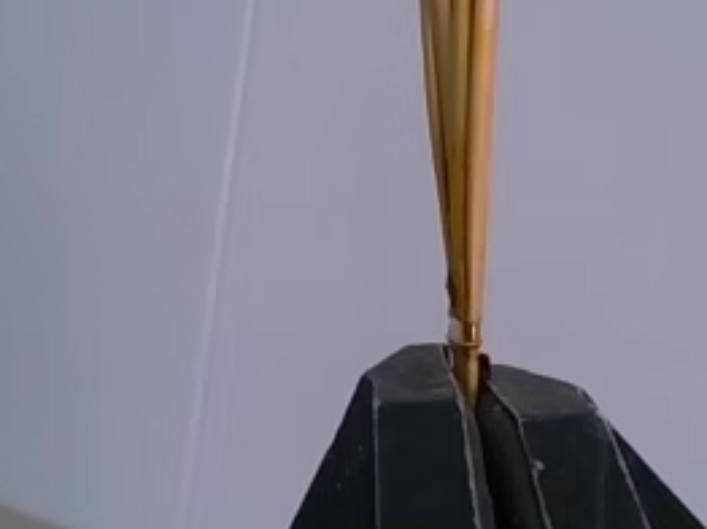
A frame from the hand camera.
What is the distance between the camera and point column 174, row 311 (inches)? 31.2
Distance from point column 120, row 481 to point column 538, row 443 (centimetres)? 78.1
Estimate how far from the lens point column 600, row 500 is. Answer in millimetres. 70
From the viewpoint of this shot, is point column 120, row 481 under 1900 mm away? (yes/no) yes
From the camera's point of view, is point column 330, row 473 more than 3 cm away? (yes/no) yes
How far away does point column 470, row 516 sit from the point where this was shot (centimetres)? 6.6
